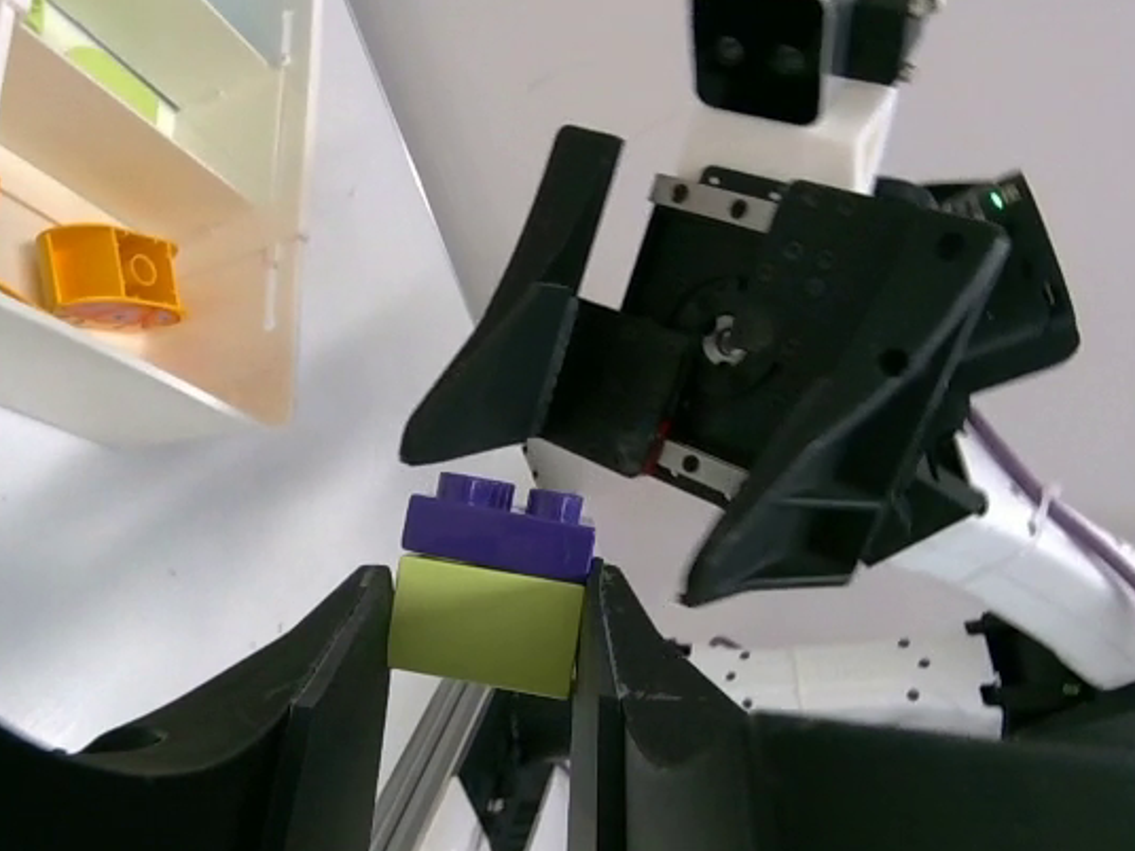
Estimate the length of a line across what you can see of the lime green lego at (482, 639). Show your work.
Actual size ≈ 1.8 cm
Edges: (475, 679), (495, 571)
Size in the image = sqrt((495 - 475)^2 + (679 - 571)^2) = 110 px
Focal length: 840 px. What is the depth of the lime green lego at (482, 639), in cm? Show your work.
Depth = focal length * actual size / size in the image = 840 * 1.8 / 110 = 13.7 cm
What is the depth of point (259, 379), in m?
0.359
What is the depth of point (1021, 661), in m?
0.489
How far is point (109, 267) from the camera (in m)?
0.337
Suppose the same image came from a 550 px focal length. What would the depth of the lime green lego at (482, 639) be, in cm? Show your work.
Depth = focal length * actual size / size in the image = 550 * 1.8 / 110 = 9.0 cm
